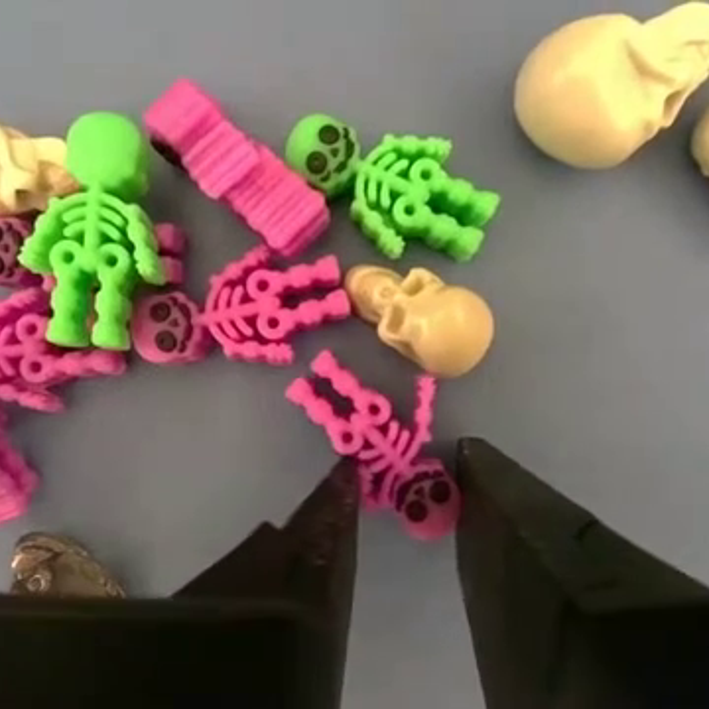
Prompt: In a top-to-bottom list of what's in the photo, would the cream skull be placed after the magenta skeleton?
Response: no

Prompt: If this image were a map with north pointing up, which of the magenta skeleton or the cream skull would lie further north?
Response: the cream skull

